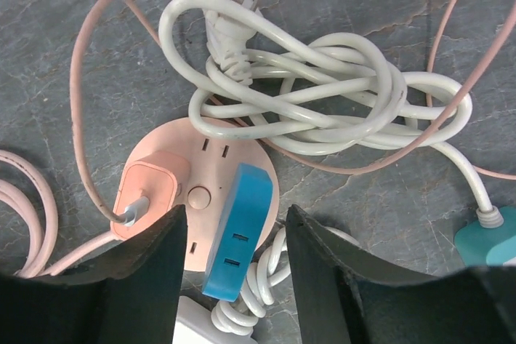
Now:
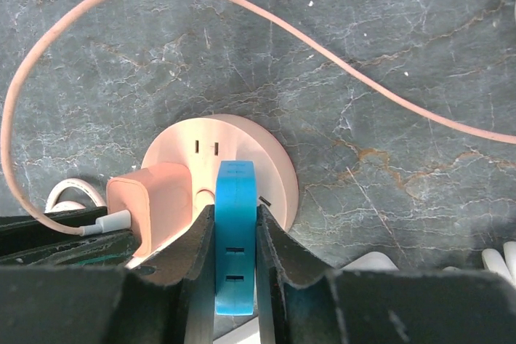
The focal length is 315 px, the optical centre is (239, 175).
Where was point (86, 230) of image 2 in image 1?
moved
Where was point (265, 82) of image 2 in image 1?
[56, 189]
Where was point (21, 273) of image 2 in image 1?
on the gripper
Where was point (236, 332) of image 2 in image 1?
out of view
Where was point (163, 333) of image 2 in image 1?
on the gripper
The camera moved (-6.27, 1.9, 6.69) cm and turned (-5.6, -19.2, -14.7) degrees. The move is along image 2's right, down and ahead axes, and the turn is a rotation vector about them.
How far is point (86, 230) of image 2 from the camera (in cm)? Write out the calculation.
Same point in image 1: it moved, so can't triangulate
Estimated depth ≈ 14.2 cm
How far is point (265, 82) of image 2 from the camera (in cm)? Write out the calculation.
Same point in image 1: (56, 189)
Lens distortion: small
Without the rotation = (56, 189) rotated by (5.6, 19.2, 14.7) degrees = (182, 129)
Shift in x = 182 - 265 = -83 px
Pixels from centre = 182 - 239 = -57 px
Depth = (focal length · move right - pixels from centre · move ahead) / shift = (315 · (-6.27) - (-57) · 6.69) / (-83) = (-1975.05 - (-381.33)) / (-83) = -1593.72 / (-83) = 19.2 cm
